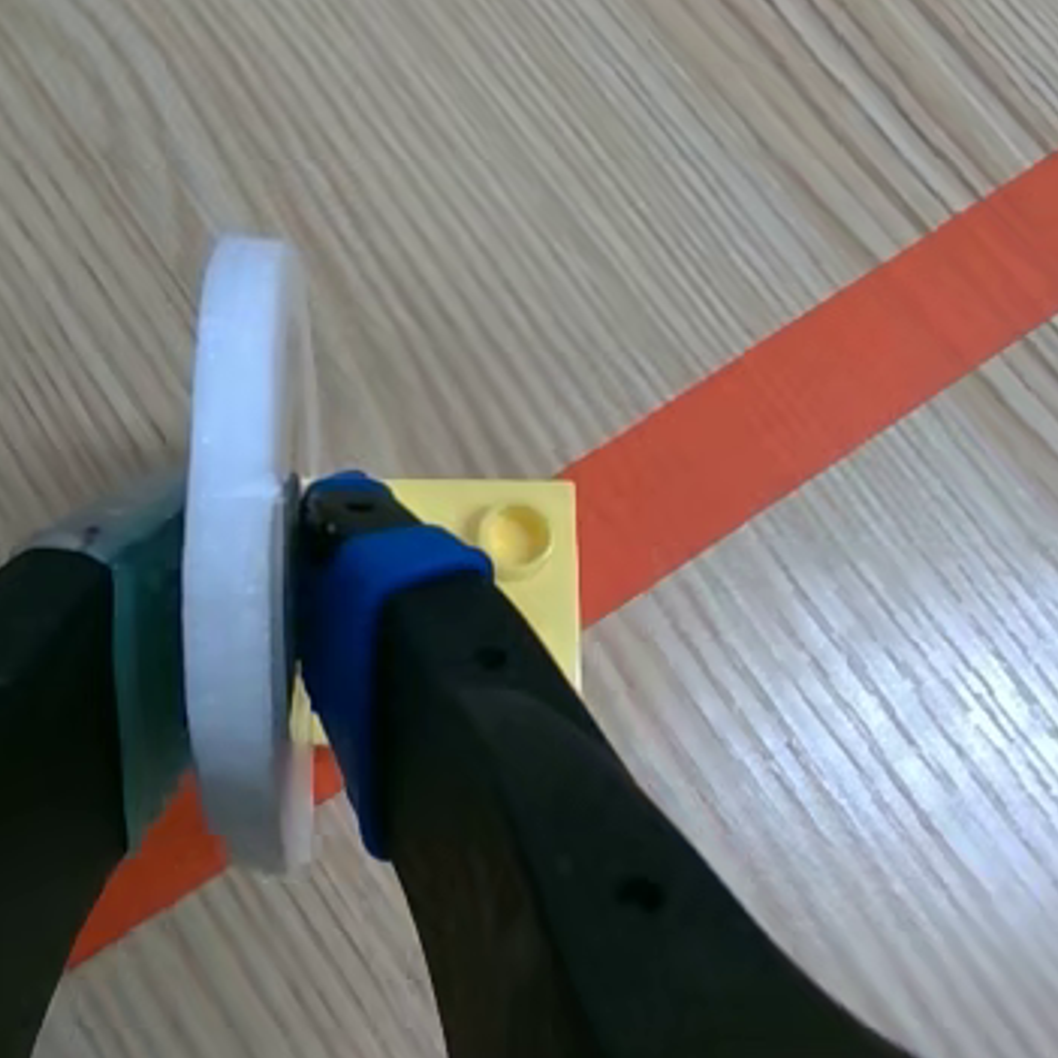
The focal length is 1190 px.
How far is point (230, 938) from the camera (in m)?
0.159
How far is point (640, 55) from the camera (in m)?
0.193
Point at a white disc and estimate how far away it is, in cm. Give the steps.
Location: (254, 420)
Edge pixels: (243, 863), (252, 239)
Apparent span = √((252 - 243)² + (863 - 239)²) = 624 px
True span ≈ 5.8 cm
Depth = focal length · true span / apparent span = 1190 · 5.8 / 624 = 11.1 cm
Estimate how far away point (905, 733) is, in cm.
16.4
